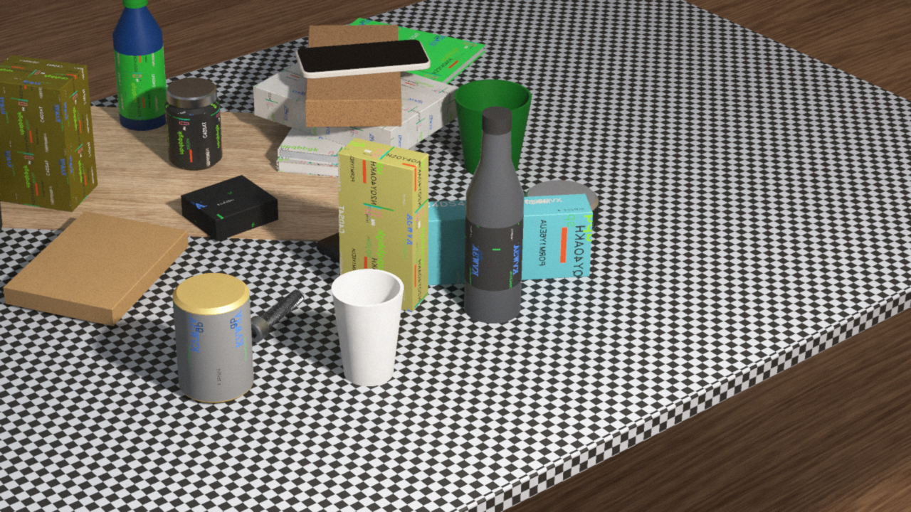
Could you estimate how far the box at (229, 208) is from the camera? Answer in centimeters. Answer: 219
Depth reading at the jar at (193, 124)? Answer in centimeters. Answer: 228
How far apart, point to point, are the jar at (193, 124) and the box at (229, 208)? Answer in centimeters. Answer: 15
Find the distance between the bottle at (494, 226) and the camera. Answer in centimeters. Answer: 198
